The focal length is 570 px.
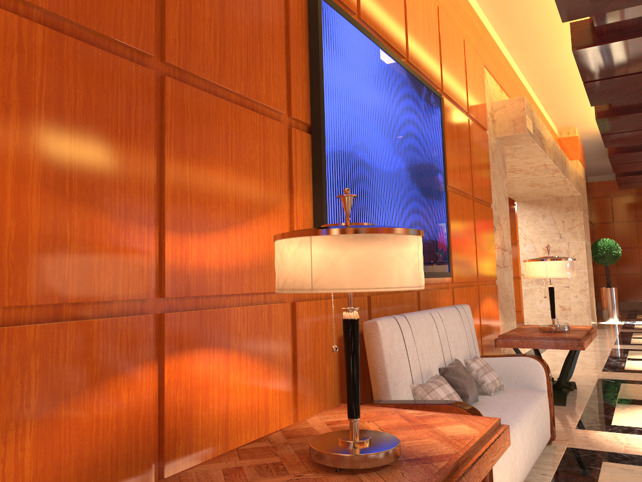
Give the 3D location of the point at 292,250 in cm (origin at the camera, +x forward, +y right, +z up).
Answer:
(160, -8, -3)

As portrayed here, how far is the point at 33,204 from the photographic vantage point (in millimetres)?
1481

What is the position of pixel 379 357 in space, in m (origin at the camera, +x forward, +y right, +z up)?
(2.74, 0.28, -0.55)

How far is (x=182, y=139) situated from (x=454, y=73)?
12.2 ft

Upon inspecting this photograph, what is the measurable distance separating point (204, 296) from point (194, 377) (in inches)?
11.1

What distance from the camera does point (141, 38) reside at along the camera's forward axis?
1834mm

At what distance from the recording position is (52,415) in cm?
151

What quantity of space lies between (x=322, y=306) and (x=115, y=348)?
1.24 metres

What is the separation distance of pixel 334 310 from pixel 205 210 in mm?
1045

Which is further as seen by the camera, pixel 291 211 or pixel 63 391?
pixel 291 211

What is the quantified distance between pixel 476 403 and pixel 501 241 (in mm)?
3504

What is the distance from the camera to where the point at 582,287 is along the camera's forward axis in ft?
38.4

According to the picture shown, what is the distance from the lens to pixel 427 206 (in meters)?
4.04

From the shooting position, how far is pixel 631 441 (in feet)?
12.8

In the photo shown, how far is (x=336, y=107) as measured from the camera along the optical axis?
9.52 feet

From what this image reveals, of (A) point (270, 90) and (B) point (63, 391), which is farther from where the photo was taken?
(A) point (270, 90)

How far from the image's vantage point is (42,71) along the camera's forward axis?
59.9 inches

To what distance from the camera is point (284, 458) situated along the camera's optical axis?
1744 mm

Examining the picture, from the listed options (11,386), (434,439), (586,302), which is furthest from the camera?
(586,302)

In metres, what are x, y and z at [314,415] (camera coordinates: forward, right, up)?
(2.28, -0.03, -0.69)

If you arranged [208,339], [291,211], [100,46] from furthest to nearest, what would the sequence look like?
[291,211], [208,339], [100,46]

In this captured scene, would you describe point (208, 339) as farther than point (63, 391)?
Yes

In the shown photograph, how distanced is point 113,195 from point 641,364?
729 centimetres
